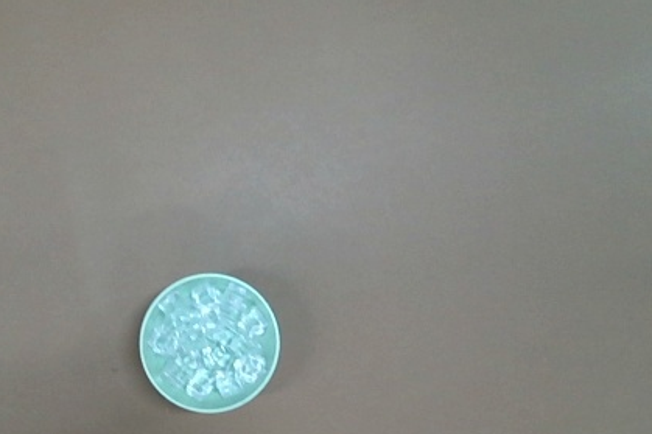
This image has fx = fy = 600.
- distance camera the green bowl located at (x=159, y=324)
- 593 millimeters.
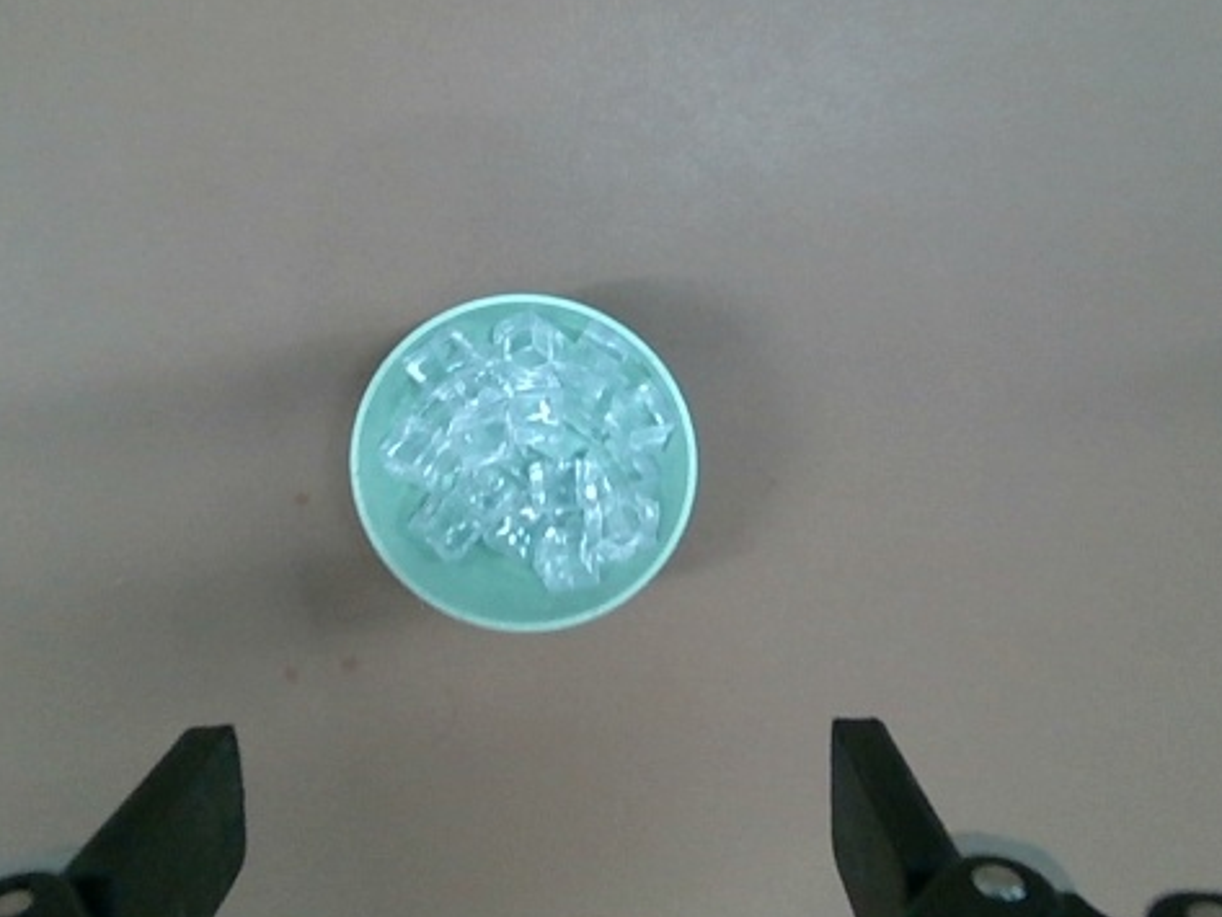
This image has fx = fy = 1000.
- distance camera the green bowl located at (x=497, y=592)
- 415 millimeters.
